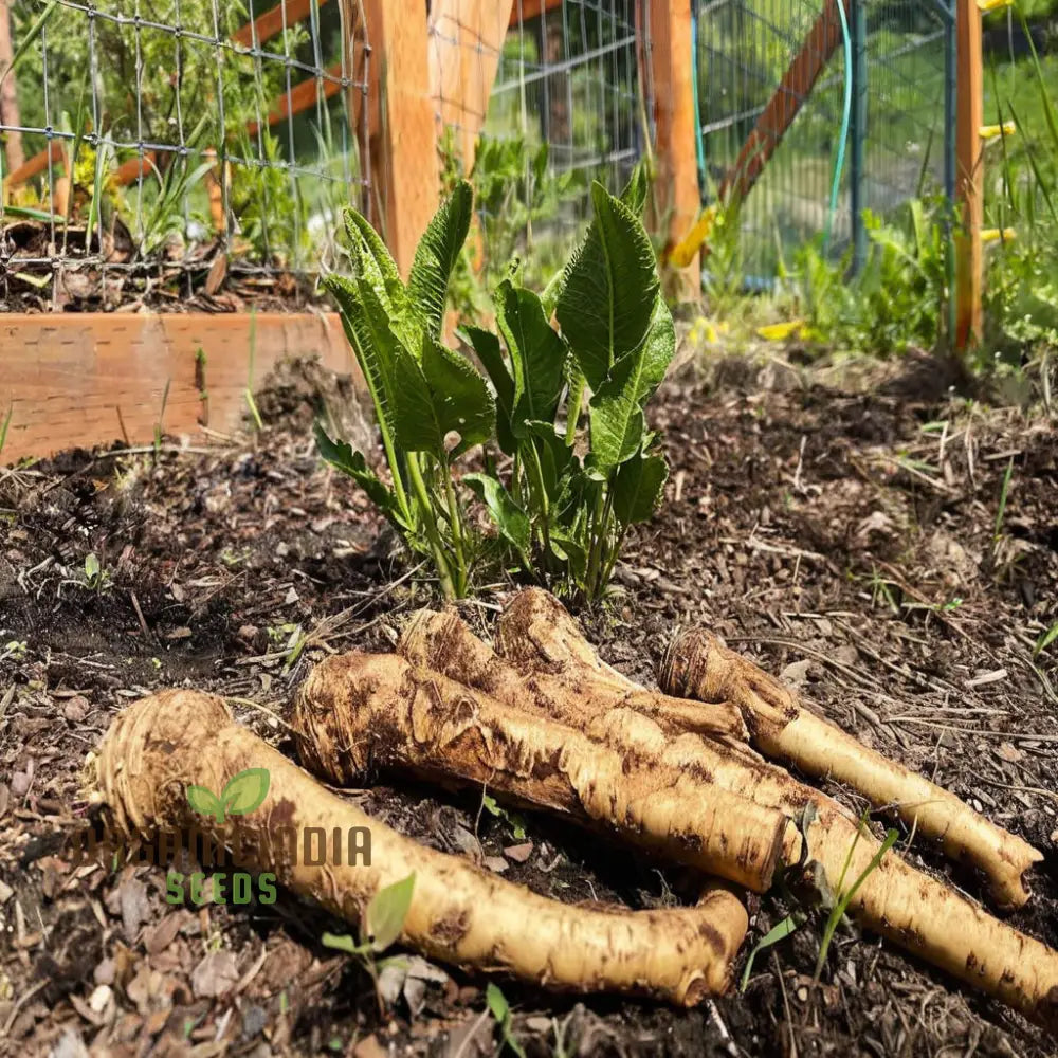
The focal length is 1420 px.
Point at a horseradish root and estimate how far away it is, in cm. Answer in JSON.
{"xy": [441, 881], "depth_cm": 61.1}
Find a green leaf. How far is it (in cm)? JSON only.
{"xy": [607, 289], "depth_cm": 76.4}
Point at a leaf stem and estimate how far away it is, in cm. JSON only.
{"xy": [431, 526], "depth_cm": 82.6}
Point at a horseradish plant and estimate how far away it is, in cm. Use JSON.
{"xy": [524, 401], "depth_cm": 81.7}
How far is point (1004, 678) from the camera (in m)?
0.90
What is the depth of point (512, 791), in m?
0.68
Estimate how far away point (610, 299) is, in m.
0.77
